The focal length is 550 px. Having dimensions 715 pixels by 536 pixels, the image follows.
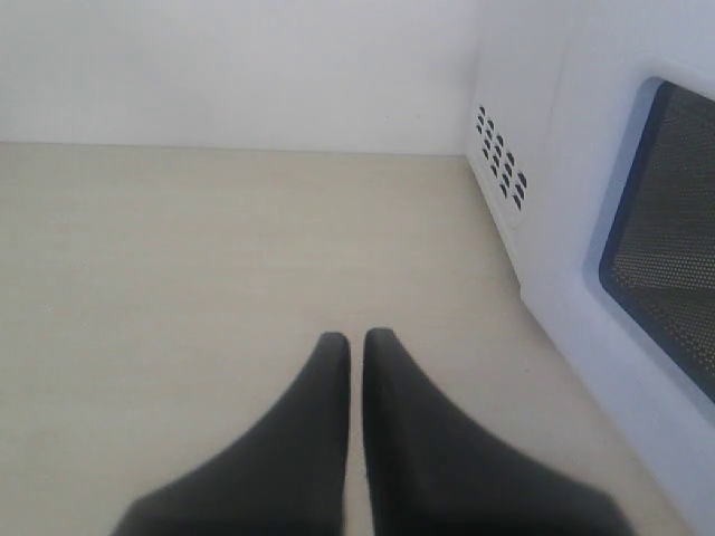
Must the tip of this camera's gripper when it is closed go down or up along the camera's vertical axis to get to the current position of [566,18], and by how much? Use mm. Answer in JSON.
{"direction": "up", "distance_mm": 178}

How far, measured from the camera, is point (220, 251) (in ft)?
1.64

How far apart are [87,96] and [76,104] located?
19 mm

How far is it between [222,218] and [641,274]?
1.237ft

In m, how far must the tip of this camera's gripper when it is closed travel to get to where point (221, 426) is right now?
0.25

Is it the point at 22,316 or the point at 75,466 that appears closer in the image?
the point at 75,466

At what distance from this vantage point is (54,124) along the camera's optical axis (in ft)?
2.20

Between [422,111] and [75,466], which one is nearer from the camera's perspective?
[75,466]

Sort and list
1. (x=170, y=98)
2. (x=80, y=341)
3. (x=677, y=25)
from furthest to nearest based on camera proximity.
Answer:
(x=170, y=98), (x=80, y=341), (x=677, y=25)

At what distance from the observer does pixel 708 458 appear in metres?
0.27

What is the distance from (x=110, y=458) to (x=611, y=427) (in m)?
0.30

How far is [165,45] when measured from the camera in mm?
614

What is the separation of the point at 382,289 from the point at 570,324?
0.15 meters

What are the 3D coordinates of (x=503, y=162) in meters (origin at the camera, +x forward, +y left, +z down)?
(0.514, -0.138, -0.075)

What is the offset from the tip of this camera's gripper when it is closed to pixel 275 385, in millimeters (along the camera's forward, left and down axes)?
(249, 55, 63)

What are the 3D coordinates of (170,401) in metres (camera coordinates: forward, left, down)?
(0.355, 0.119, 0.102)

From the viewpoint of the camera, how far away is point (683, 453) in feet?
0.95

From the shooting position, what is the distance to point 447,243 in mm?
525

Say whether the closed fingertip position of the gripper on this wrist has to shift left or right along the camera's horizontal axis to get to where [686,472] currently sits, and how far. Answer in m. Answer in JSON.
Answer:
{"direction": "right", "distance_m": 0.170}

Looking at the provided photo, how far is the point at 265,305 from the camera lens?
1.436 feet

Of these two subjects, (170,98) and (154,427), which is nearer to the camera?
(154,427)

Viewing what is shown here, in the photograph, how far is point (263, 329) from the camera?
1.358 ft

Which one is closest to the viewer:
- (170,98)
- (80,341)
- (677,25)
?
(677,25)

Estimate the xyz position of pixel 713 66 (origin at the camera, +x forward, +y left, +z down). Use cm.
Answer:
(26.0, -16.8, -8.3)

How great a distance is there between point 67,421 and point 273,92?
0.42 meters

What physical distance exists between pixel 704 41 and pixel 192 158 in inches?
21.38

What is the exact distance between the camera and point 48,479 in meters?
0.31
